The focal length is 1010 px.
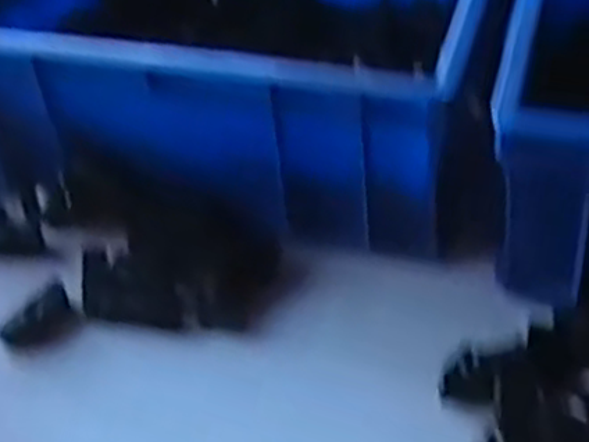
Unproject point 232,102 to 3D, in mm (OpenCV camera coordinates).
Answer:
(-34, -65, 548)

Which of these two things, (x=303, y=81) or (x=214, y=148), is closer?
(x=303, y=81)

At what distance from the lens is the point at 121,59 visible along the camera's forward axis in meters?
0.547

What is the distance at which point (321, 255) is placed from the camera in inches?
23.16

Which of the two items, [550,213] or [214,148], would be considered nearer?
[550,213]

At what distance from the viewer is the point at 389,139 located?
1.756 ft

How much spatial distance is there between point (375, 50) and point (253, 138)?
160 millimetres

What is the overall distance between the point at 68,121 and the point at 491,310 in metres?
0.265

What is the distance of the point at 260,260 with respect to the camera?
585 millimetres

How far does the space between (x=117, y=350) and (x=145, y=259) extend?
0.056m

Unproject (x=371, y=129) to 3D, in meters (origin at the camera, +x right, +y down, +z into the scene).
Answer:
(0.041, -0.048, 0.532)

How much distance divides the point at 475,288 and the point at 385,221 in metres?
0.062

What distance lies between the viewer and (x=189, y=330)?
1.867 ft

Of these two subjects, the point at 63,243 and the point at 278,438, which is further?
the point at 63,243

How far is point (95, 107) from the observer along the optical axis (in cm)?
57.5

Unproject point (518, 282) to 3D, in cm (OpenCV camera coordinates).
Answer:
(12.1, 3.3, 54.8)

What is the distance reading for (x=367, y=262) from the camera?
23.08 inches

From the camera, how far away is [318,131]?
0.543m

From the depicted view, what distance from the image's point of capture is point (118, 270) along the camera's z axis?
0.586 metres

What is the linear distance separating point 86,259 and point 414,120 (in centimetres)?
21.2

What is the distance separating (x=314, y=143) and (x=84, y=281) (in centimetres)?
15.6
